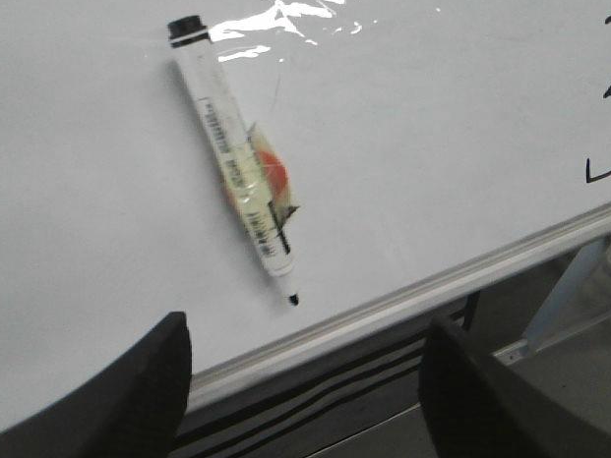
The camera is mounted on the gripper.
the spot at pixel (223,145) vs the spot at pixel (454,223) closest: the spot at pixel (223,145)
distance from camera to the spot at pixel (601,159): 10.9 in
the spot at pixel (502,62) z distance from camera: 9.5 in
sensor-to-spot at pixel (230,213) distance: 9.1 in
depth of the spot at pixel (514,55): 9.5 in
